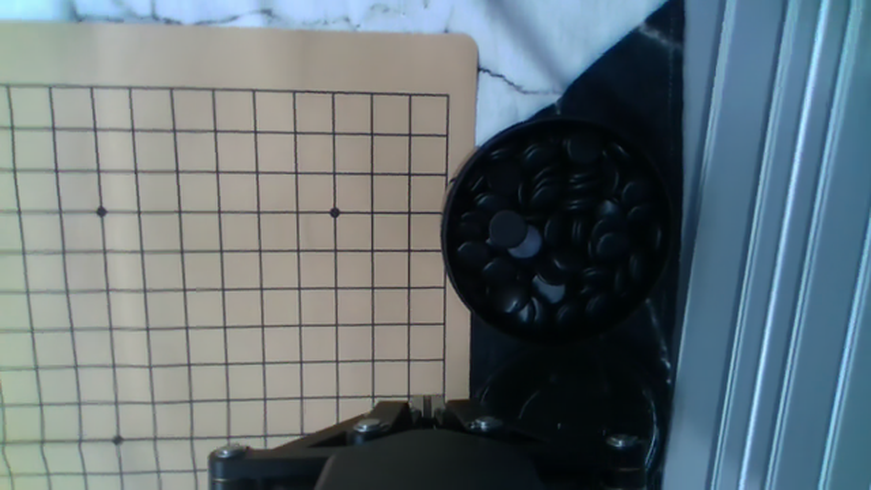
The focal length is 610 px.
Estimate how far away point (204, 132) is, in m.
0.36
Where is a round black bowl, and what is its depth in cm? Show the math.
Location: (558, 172)
Endpoints: (441, 230), (672, 230)
Apparent span = 672 - 441 = 231 px
Actual span ≈ 12.9 cm
Depth = focal length * actual span / apparent span = 610 * 12.9 / 231 = 34.1 cm
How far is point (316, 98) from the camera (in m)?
0.36
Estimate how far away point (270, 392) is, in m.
0.39
